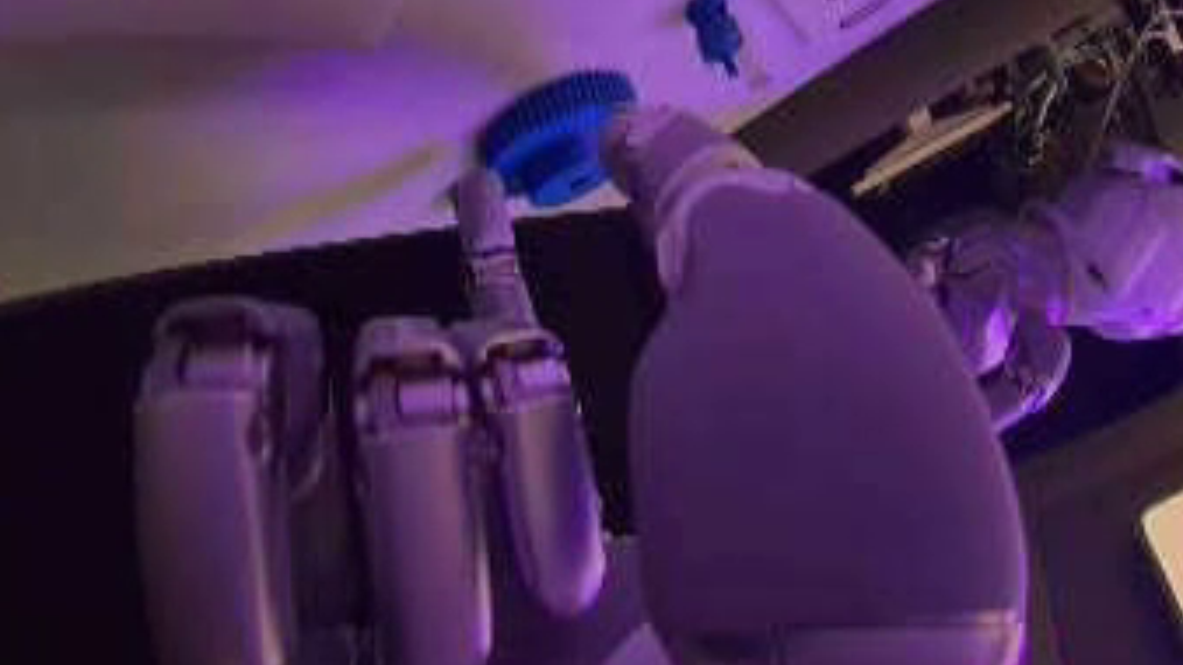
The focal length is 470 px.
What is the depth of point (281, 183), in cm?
11.6
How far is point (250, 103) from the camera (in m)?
0.08
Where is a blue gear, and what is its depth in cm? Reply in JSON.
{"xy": [547, 148], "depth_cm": 15.6}
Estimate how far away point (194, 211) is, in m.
0.10
